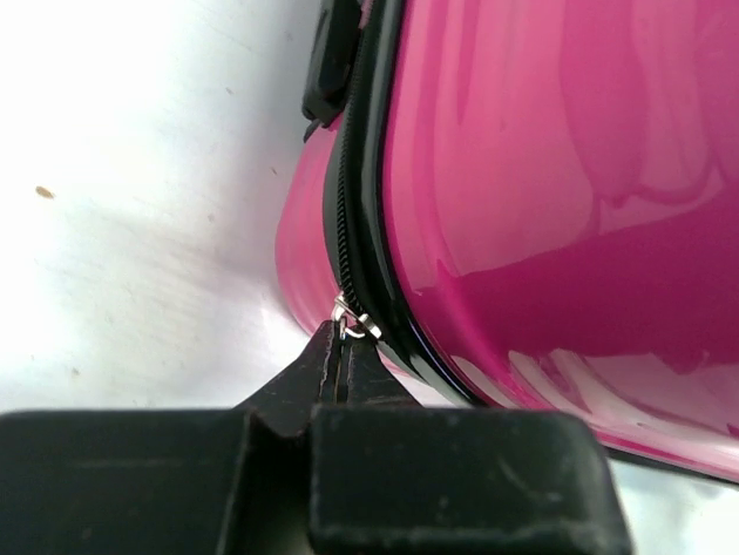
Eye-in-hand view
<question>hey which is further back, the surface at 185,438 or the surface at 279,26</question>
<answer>The surface at 279,26 is farther.</answer>
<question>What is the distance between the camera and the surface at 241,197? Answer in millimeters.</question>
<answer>I'd estimate 236 millimetres.</answer>
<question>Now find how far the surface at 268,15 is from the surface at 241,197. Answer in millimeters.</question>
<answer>It comes to 106 millimetres.</answer>
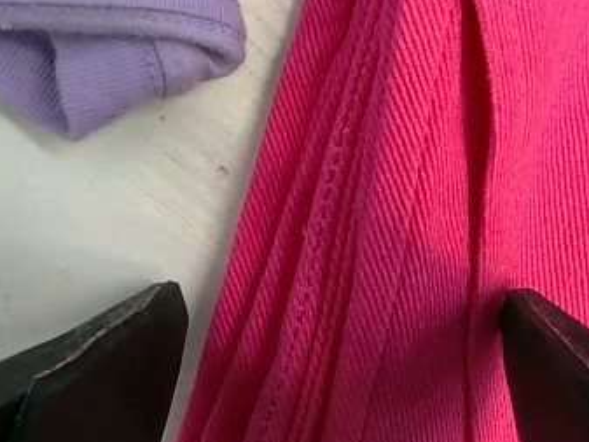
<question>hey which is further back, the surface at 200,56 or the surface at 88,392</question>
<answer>The surface at 200,56 is farther.</answer>
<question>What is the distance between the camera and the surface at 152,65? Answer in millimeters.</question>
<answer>I'd estimate 131 millimetres.</answer>
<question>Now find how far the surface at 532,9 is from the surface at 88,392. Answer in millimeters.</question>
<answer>It comes to 98 millimetres.</answer>
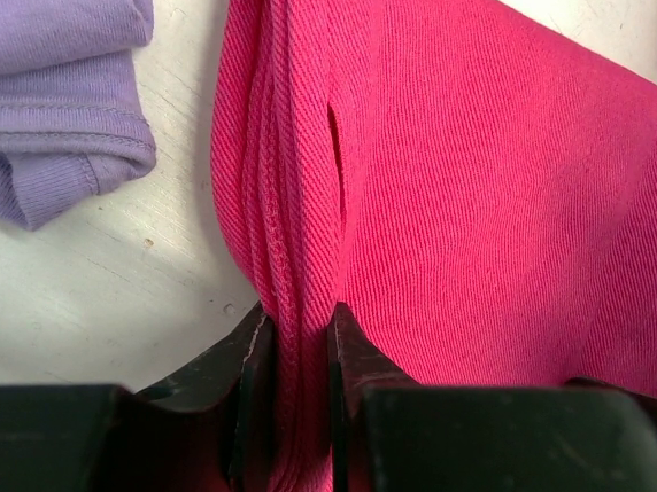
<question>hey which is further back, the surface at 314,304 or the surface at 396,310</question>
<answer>The surface at 396,310 is farther.</answer>
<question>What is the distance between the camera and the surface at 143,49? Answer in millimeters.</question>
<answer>I'd estimate 129 millimetres.</answer>
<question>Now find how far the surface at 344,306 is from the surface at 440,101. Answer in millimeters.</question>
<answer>It comes to 75 millimetres.</answer>
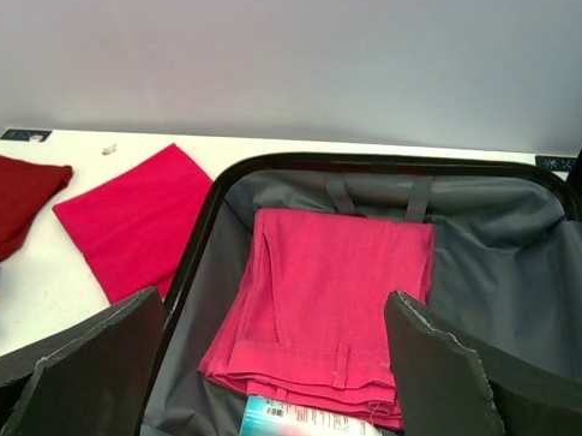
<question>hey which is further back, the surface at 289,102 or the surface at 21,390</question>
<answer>The surface at 289,102 is farther.</answer>
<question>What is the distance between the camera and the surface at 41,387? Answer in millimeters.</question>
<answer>I'd estimate 77 millimetres.</answer>
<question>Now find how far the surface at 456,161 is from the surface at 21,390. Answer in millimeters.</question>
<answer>It comes to 563 millimetres.</answer>
